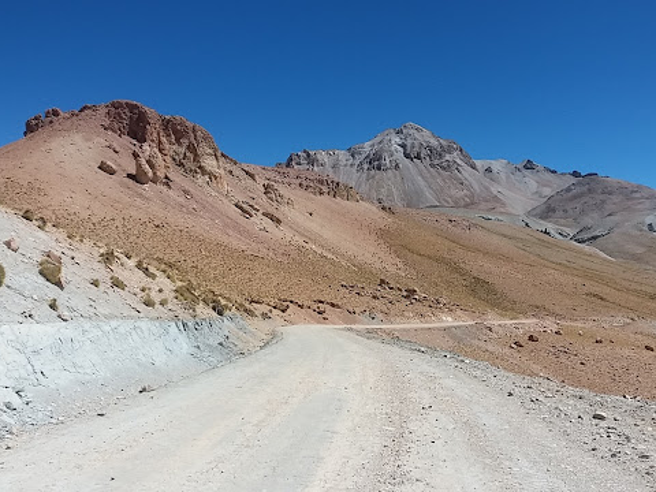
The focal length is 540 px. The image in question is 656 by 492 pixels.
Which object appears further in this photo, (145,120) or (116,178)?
(145,120)

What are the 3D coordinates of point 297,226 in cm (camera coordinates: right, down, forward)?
(-416, -270, 7462)

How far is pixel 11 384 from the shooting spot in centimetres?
992

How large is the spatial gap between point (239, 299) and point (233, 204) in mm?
35556

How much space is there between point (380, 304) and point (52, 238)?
32.5 meters

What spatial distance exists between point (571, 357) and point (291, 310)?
17958 mm

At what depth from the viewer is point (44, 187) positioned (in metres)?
41.5

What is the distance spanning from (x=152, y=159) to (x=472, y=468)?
55825mm

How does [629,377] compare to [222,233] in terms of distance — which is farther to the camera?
[222,233]

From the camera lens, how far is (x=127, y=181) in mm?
52662

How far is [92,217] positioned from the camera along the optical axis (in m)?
38.5

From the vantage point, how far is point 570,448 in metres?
9.14

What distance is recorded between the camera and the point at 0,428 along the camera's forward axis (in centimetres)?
880

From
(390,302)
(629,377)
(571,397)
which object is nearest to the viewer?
(571,397)

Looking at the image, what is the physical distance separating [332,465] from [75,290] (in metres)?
10.3

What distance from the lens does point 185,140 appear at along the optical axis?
7109 centimetres

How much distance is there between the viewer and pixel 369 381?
14.6m

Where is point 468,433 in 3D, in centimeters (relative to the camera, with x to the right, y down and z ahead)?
(255, 343, 976)

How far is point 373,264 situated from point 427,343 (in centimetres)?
3975

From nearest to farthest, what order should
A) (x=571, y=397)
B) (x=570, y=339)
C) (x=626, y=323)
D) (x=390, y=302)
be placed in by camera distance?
(x=571, y=397) < (x=570, y=339) < (x=390, y=302) < (x=626, y=323)

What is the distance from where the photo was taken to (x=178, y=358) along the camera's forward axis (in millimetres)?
16403

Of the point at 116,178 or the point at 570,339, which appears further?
the point at 116,178

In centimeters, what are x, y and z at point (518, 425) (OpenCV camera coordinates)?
(380, 358, 1063)
